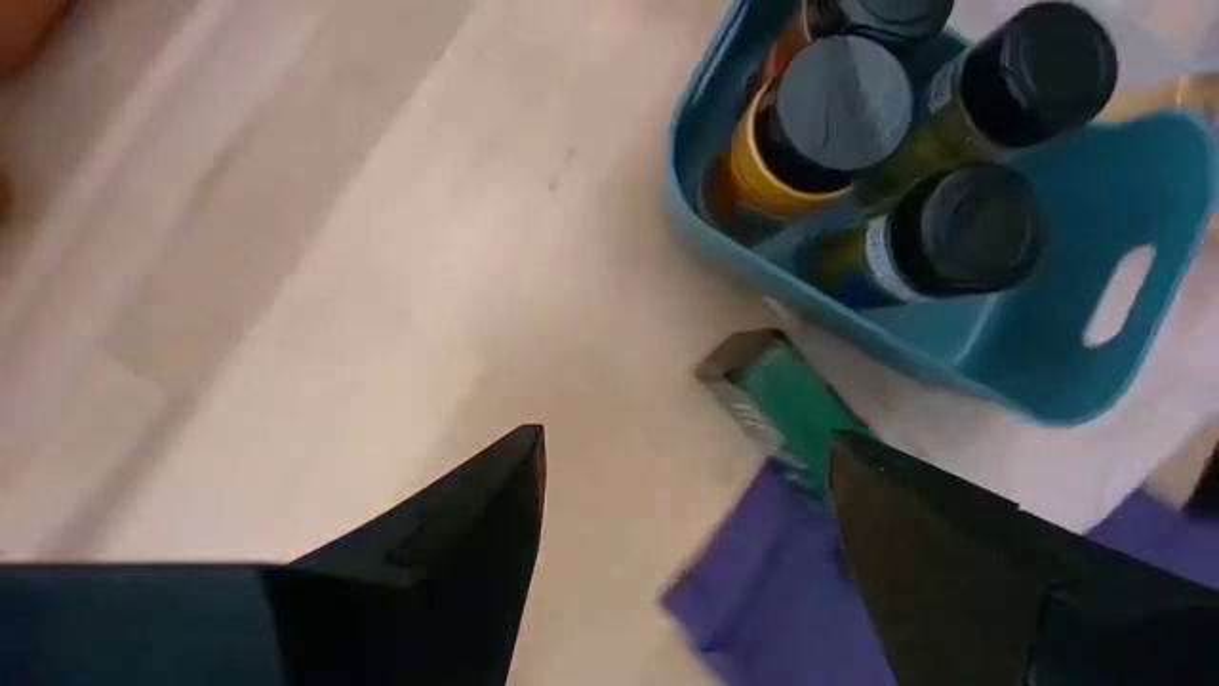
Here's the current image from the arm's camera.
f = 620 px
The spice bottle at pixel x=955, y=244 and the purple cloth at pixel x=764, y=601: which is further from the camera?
The purple cloth.
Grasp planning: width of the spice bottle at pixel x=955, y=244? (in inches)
Roughly 1.6 inches.
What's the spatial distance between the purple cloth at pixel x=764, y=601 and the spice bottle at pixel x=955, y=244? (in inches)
Roughly 7.5 inches.
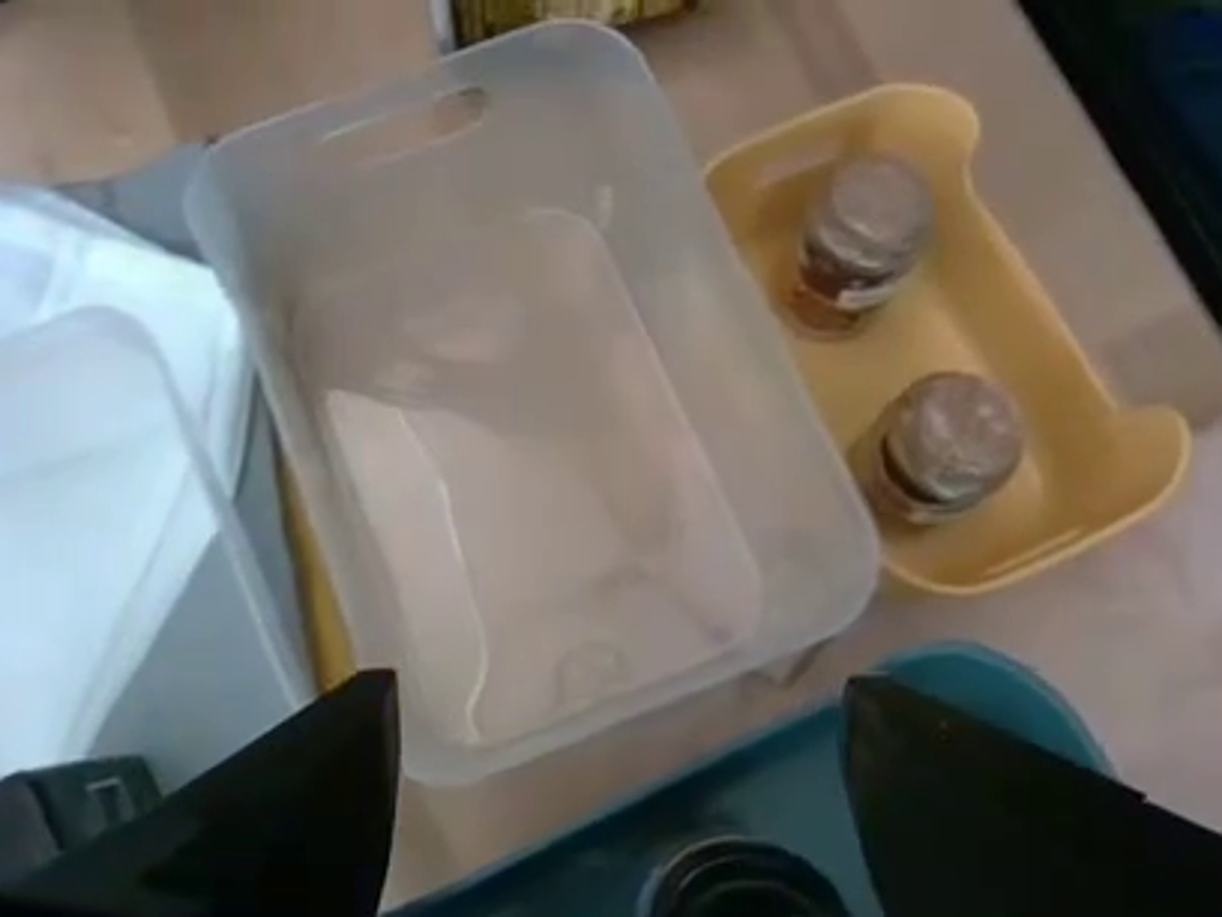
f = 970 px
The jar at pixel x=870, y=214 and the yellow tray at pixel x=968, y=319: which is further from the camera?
The yellow tray.
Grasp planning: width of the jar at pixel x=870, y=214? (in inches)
Roughly 1.4 inches.
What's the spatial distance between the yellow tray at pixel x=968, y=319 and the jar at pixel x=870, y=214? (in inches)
Roughly 2.9 inches.
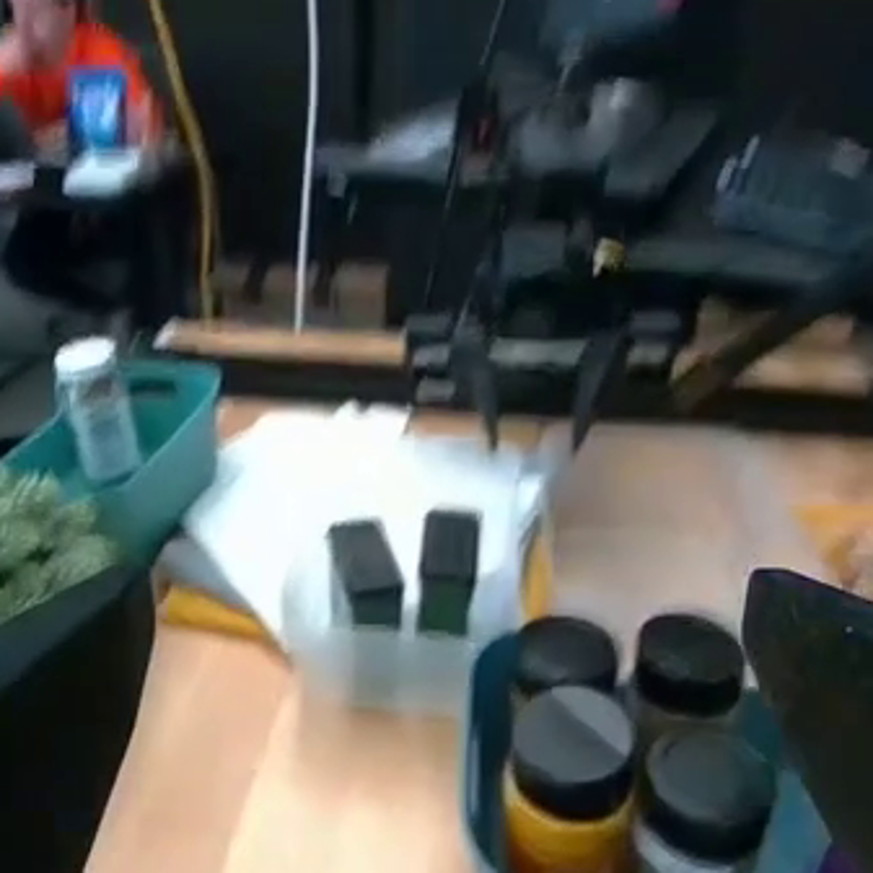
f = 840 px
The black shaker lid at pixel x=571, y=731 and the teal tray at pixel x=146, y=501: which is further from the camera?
The teal tray.
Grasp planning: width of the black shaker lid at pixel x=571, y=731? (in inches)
Roughly 1.7 inches.
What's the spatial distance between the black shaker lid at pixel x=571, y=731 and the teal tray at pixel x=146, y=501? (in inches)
Roughly 13.0 inches.
